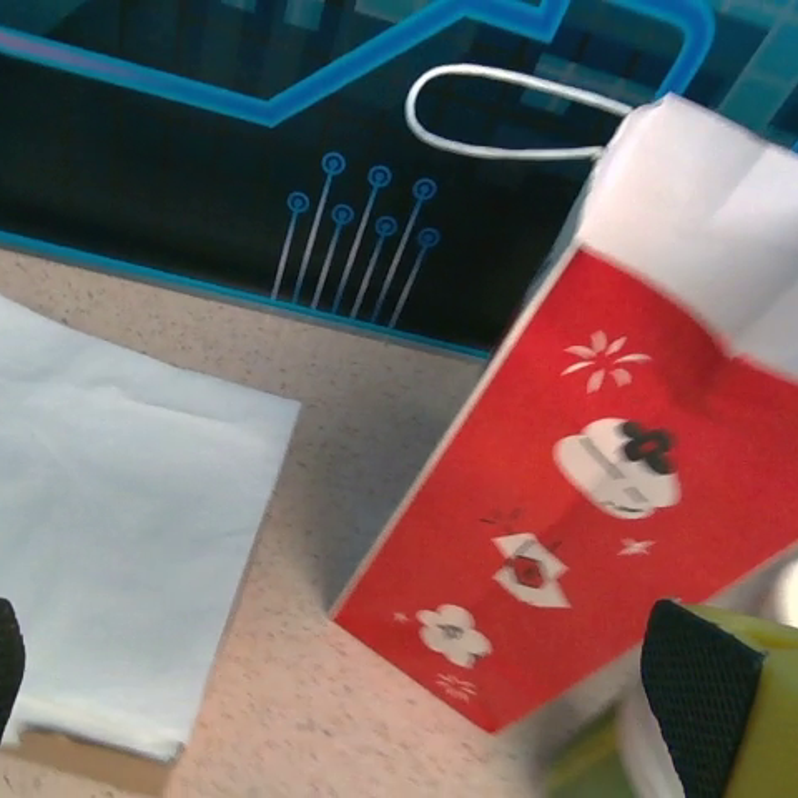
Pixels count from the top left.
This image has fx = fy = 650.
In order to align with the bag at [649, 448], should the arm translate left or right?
right
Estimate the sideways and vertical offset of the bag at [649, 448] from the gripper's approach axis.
10.4 cm to the right / 3.8 cm down
